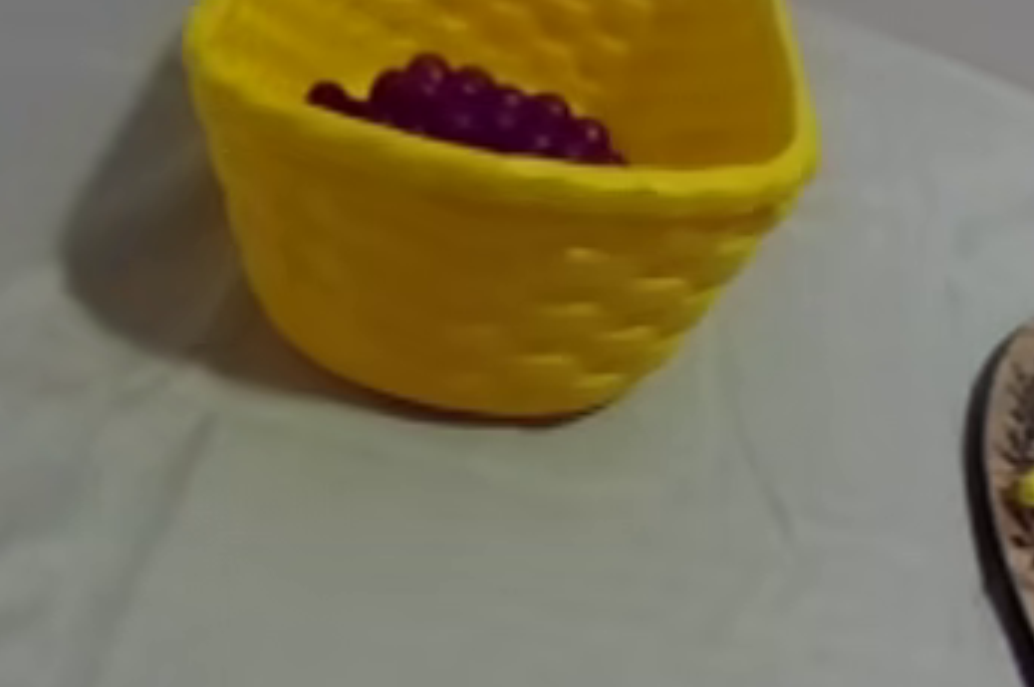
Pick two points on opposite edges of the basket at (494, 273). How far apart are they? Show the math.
True span ≈ 17.4 cm
Opposite edges: (210, 159), (817, 159)
Span in pixels = 817 - 210 = 607 px
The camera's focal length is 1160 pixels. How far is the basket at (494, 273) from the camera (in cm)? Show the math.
Distance = focal length × true span / span in pixels = 1160 × 17.4 / 607 = 33.3 cm
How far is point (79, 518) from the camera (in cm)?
33.7
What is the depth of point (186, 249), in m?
0.414
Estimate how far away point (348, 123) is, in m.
0.284
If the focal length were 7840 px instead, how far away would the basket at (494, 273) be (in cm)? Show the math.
Distance = focal length × true span / span in pixels = 7840 × 17.4 / 607 = 224.7 cm
